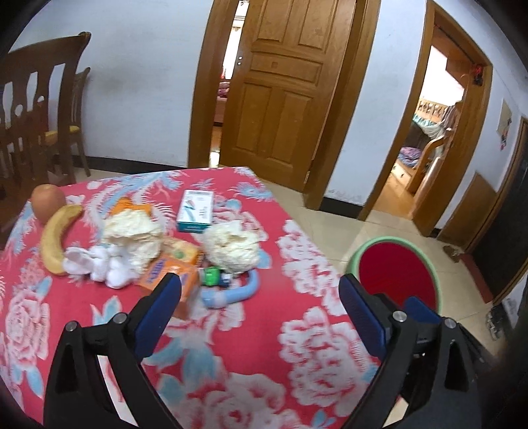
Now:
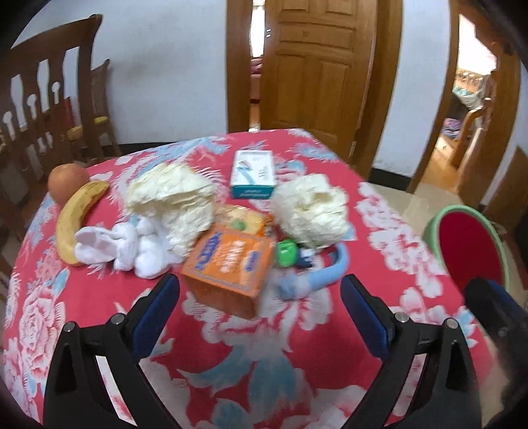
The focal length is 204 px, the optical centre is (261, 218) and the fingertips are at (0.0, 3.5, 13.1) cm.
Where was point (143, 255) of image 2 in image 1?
[112, 271]
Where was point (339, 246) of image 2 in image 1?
[251, 273]
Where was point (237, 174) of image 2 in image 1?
[183, 212]
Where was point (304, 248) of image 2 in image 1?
[225, 273]
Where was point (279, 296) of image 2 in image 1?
[204, 305]
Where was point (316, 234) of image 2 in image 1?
[231, 263]
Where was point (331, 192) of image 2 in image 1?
[242, 235]
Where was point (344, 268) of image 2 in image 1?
[254, 289]
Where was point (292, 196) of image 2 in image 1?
[213, 237]
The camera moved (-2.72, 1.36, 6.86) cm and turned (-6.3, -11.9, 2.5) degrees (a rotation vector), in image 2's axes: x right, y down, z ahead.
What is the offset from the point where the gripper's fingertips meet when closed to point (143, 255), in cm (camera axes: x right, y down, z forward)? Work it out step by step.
In image 1: (112, 271)
Lens distortion: too large to triangulate
Depth ≈ 13.8 cm
Right of the camera ≈ -9.2 cm
Down from the camera ≈ 2.9 cm
Offset = (right, down, depth) - fingertips = (-9.2, 2.9, 13.8) - (0.0, 3.5, 13.1) = (-9.2, -0.6, 0.7) cm
Between the fingers? no
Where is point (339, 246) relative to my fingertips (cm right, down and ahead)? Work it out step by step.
In image 1: (251, 273)
Lens distortion: too large to triangulate
Depth ≈ 16.2 cm
Right of the camera ≈ 6.6 cm
Down from the camera ≈ 2.4 cm
Offset = (right, down, depth) - fingertips = (6.6, 2.4, 16.2) - (0.0, 3.5, 13.1) = (6.6, -1.1, 3.1) cm
Between the fingers? no
